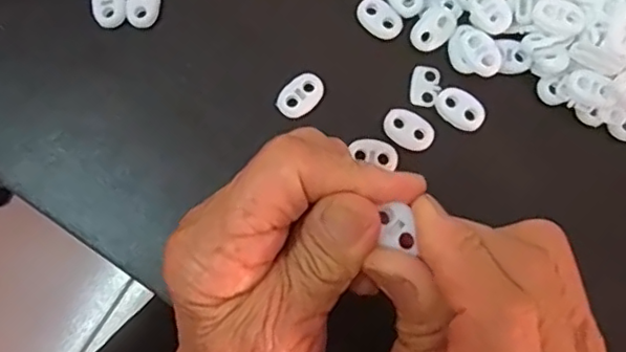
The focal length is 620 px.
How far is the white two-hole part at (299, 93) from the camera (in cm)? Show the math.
Edges: (281, 113), (320, 78)
Actual size ≈ 2.4 cm
Size in pixels = sqrt((320 - 281)^2 + (113 - 78)^2) = 52 px
Depth = focal length * actual size / size in pixels = 620 * 2.4 / 52 = 28.6 cm
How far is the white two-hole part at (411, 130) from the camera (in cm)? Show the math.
Edges: (384, 118), (432, 142)
Actual size ≈ 2.4 cm
Size in pixels = sqrt((432 - 384)^2 + (142 - 118)^2) = 54 px
Depth = focal length * actual size / size in pixels = 620 * 2.4 / 54 = 27.6 cm
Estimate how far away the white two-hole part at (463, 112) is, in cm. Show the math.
Edges: (438, 93), (482, 125)
Actual size ≈ 2.4 cm
Size in pixels = sqrt((482 - 438)^2 + (125 - 93)^2) = 54 px
Depth = focal length * actual size / size in pixels = 620 * 2.4 / 54 = 27.6 cm
